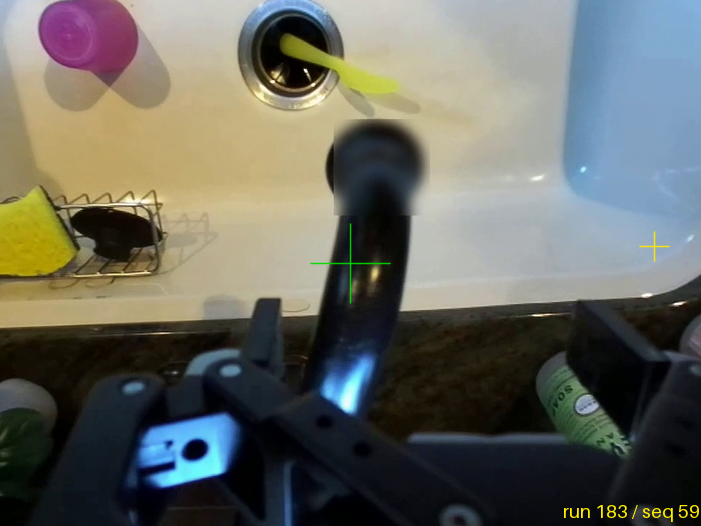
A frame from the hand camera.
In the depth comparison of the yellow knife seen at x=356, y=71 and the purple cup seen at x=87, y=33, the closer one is the purple cup.
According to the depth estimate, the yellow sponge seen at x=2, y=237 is 46 centimeters from the camera.
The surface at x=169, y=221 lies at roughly 60 centimeters from the camera.
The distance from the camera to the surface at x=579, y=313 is 16 centimeters.
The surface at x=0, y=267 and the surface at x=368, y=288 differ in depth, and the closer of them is the surface at x=368, y=288.
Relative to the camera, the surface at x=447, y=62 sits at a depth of 58 centimeters.
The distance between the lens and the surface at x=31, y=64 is 56 centimeters.
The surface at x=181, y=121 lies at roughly 59 centimeters from the camera.
